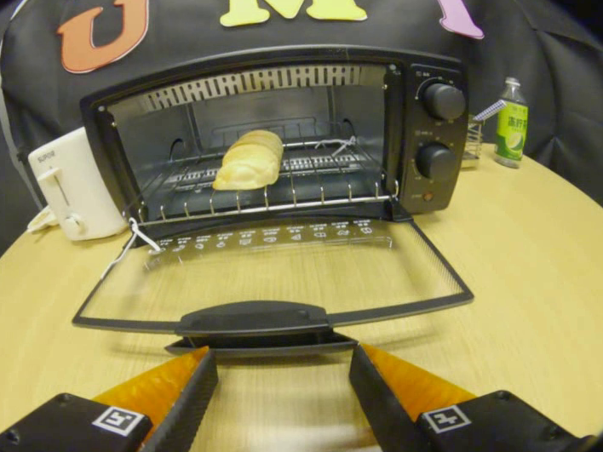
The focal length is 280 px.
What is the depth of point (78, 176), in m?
0.23
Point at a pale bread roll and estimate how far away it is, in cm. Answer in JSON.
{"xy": [248, 161], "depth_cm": 19.0}
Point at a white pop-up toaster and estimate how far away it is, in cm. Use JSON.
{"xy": [75, 184], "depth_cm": 23.6}
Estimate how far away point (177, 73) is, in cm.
15.1
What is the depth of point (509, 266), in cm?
19.4
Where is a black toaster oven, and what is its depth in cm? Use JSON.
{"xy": [431, 135], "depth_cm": 18.6}
